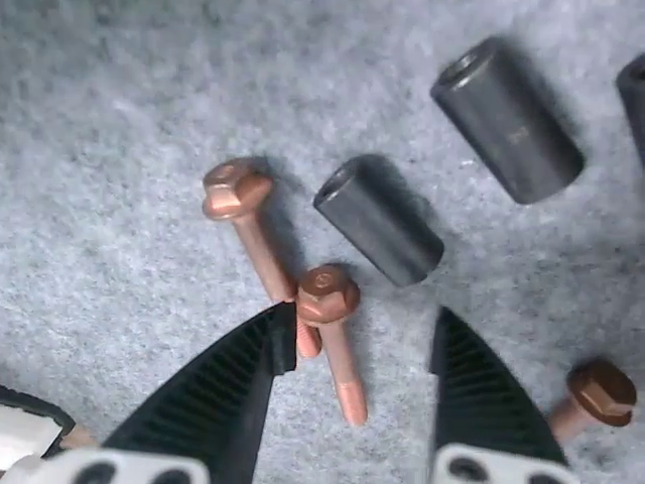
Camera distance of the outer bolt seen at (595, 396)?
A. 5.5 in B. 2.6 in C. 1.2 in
A.
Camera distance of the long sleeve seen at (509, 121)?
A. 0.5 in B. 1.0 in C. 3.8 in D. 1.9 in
C.
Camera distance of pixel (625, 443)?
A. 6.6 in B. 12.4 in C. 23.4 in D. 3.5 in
A.
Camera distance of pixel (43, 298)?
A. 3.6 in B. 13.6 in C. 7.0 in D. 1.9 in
C.
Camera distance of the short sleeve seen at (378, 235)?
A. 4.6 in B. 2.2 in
A.
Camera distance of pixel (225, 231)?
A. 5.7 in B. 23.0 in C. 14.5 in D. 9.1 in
A.
